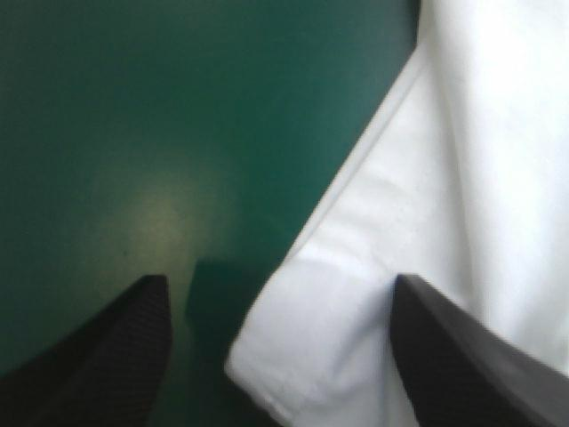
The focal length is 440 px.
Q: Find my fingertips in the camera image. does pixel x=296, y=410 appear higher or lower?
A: Pixel x=296, y=410 is lower in the camera image.
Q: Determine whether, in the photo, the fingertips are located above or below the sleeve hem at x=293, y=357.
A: The fingertips appear above the sleeve hem at x=293, y=357 in the photo.
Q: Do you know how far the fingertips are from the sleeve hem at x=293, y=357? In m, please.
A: About 0.016 m from the sleeve hem at x=293, y=357.
